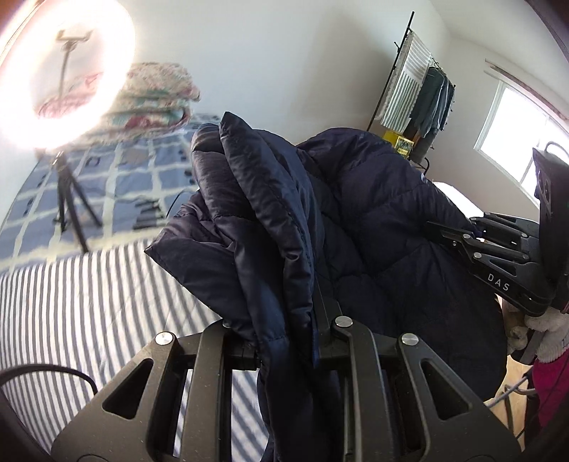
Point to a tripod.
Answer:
(67, 188)

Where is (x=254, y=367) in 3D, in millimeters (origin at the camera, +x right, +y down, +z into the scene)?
(-11, 52, 68)

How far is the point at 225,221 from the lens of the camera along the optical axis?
0.285ft

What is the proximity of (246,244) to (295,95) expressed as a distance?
4.112ft

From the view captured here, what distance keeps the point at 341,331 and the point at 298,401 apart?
0.040 meters

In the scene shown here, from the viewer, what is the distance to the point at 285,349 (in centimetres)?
7.4

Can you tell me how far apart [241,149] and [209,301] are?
6.6 centimetres

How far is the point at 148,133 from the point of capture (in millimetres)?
709

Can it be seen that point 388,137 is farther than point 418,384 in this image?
Yes

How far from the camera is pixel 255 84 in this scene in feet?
3.295

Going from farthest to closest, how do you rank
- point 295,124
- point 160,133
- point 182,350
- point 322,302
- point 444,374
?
1. point 295,124
2. point 160,133
3. point 322,302
4. point 182,350
5. point 444,374

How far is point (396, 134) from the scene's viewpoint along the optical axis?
1.297 m

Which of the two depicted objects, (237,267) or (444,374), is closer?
(444,374)

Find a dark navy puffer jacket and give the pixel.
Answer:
[373,220]

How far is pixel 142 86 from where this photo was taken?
0.563 m

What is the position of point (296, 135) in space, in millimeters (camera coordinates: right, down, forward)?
(73, -550, 1245)

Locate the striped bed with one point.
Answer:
(89,302)

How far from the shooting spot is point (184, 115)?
2.456ft

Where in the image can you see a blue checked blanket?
[117, 170]

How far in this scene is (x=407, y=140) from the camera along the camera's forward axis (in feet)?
4.324

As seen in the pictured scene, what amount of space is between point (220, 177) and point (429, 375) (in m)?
0.119
